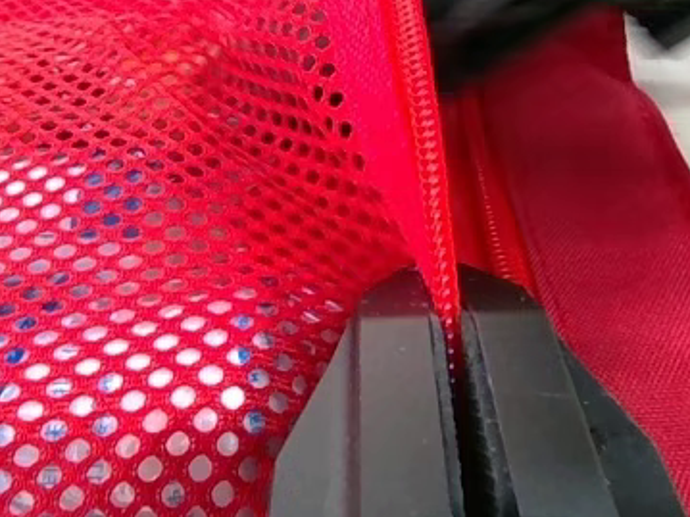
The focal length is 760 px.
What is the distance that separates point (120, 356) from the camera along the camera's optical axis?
10.3 cm

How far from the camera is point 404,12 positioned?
10.6 centimetres

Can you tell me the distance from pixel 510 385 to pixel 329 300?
4.1 centimetres

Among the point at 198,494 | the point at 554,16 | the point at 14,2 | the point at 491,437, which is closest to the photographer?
the point at 491,437

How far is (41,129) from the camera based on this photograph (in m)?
0.13

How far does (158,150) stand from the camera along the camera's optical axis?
127mm

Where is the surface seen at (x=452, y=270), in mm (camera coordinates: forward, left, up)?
(83, -12, -1)

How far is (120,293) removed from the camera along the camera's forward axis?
0.359ft

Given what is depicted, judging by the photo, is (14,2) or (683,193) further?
(14,2)

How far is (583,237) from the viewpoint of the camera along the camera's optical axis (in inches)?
5.12

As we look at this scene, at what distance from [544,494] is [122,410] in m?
0.06

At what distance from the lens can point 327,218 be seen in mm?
111

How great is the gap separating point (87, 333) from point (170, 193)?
27 millimetres

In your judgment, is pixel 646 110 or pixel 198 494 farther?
pixel 646 110

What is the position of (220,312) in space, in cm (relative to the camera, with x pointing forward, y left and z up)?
(10.5, 1.7, -0.7)

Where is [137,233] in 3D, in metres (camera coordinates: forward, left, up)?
(0.116, 0.032, 0.004)

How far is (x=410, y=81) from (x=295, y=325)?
36 mm

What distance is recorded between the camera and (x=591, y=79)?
15.8 cm

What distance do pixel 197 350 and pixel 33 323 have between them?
2.5cm

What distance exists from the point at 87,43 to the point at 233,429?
9.5 cm

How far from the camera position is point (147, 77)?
14.1 centimetres

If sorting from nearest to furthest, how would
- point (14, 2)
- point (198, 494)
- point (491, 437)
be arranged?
point (491, 437) → point (198, 494) → point (14, 2)
